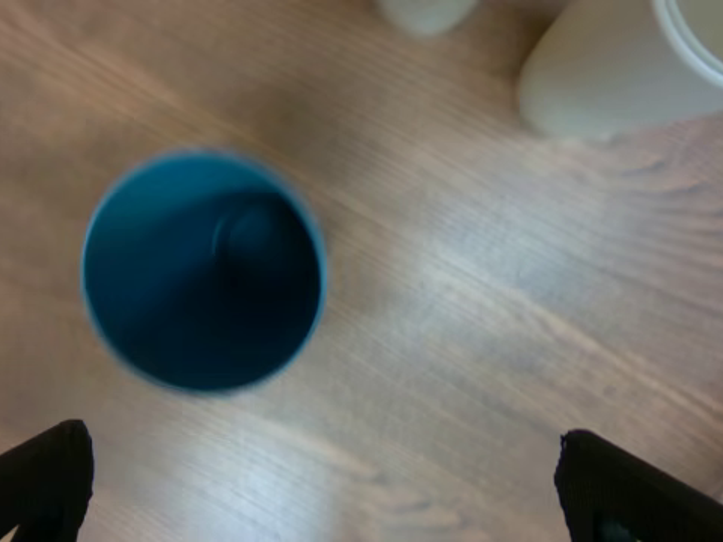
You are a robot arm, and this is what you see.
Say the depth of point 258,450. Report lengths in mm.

I'd estimate 354 mm.

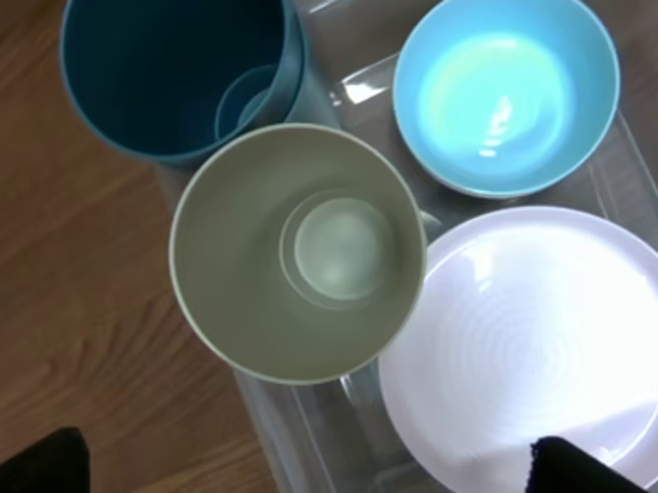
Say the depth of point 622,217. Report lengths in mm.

I'd estimate 366 mm.

